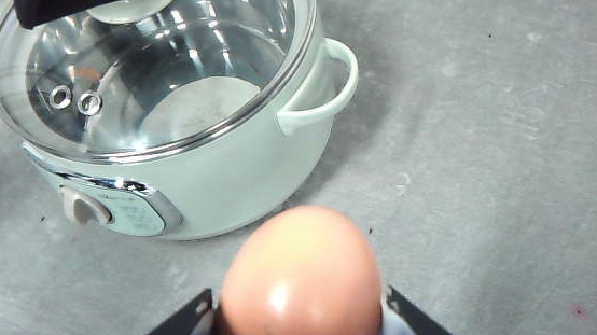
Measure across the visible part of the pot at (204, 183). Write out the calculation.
Actual size ≈ 21.8 cm
Edge pixels: (30, 158), (321, 27)
Size in pixels = √((321 - 30)² + (158 - 27)²) = 319 px
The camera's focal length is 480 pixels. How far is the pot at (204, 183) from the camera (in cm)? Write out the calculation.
Depth = focal length · actual size / size in pixels = 480 · 21.8 / 319 = 32.8 cm
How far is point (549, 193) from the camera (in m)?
0.39
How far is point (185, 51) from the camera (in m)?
0.47
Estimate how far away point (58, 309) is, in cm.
40.7
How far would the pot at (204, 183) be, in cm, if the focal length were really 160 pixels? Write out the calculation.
Depth = focal length · actual size / size in pixels = 160 · 21.8 / 319 = 10.9 cm
